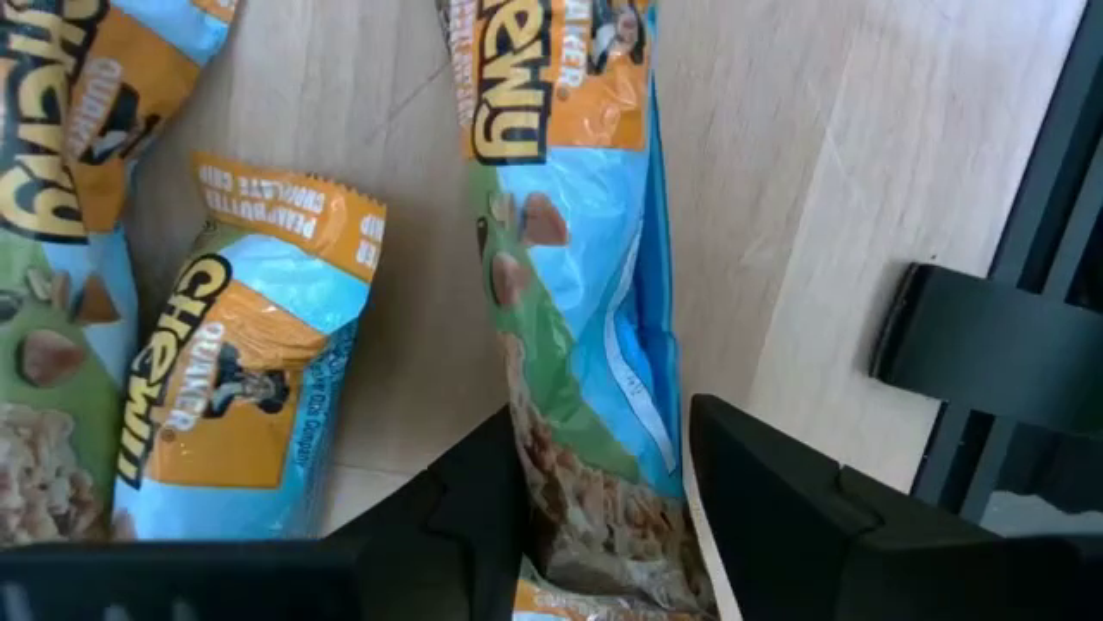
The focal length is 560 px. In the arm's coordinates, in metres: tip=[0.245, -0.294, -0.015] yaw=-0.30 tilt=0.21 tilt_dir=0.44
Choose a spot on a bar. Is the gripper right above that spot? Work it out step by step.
Bar: at (595, 502)
Going straight down, the gripper lands at: (607, 414)
Offset right in the picture ≈ -0.010 m
Offset up in the picture ≈ 0.001 m
Picture right, in the arm's axes = (cos(yaw), sin(yaw)) = (cos(-0.30), sin(-0.30)) = (0.955, -0.296)
Picture up, in the arm's axes = (-sin(yaw), cos(yaw)) = (0.296, 0.955)
Move = offset right × picture right + offset up × picture up = -0.010 × (0.955, -0.296) + 0.001 × (0.296, 0.955) = (-0.009, 0.004) m
Target = tip + move = (0.245, -0.294) + (-0.009, 0.004) = (0.236, -0.290) m
Distance to move = √((-0.009)² + 0.004²) = 0.010 m
Lined up (within 0.02 m)? 0.010 < 0.02, so yes
